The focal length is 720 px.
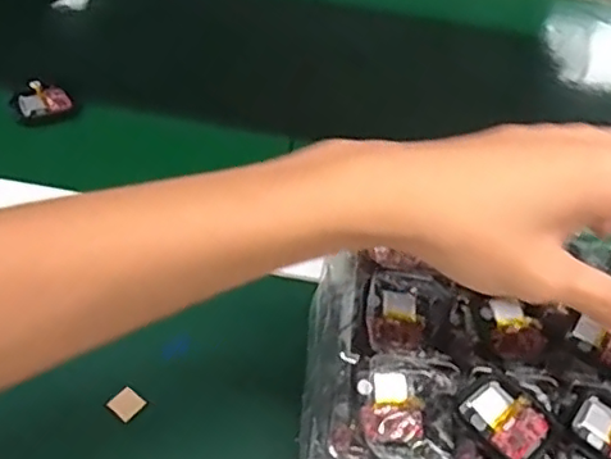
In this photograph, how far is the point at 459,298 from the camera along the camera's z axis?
386mm

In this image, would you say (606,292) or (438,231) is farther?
(606,292)

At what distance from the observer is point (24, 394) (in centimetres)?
59.6

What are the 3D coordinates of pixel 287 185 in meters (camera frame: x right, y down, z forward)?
(-0.007, -0.017, 0.283)

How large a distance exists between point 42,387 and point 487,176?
45.5cm

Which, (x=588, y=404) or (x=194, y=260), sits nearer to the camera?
(x=194, y=260)

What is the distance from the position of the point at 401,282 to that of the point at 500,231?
0.105 m

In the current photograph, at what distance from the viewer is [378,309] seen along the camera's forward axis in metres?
0.383

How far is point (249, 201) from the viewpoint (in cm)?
27.7

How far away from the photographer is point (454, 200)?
0.290m

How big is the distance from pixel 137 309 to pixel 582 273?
0.189m

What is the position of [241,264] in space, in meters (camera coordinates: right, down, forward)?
(-0.025, 0.014, 0.279)

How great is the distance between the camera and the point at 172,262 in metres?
0.268

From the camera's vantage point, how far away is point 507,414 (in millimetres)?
338

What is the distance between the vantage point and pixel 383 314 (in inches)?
15.10

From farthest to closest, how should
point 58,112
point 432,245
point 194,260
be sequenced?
point 58,112
point 432,245
point 194,260

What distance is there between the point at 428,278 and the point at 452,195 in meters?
0.116

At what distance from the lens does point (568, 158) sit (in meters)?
0.298

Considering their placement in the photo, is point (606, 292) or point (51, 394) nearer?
point (606, 292)

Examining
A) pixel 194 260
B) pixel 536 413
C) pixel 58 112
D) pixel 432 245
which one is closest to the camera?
pixel 194 260

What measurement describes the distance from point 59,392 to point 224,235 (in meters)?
0.401

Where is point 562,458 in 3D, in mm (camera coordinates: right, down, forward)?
(123, 110, 345)

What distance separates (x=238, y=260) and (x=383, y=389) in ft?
0.395
